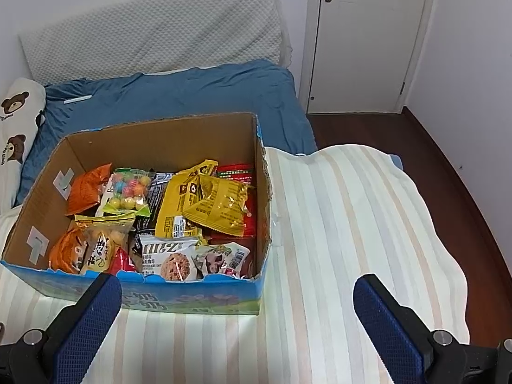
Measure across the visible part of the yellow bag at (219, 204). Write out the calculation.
True size ~ 6.9 cm
Endpoints: (211, 228), (228, 178)
Size in the image = sqrt((228 - 211)**2 + (228 - 178)**2) = 53 px
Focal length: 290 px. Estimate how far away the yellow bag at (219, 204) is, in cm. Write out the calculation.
Depth = focal length * true size / size in the image = 290 * 6.9 / 53 = 37.8 cm
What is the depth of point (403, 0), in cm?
124.6
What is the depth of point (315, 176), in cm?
42.8
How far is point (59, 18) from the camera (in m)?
1.150
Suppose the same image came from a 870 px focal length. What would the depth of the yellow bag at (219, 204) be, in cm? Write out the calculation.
Depth = focal length * true size / size in the image = 870 * 6.9 / 53 = 113.3 cm
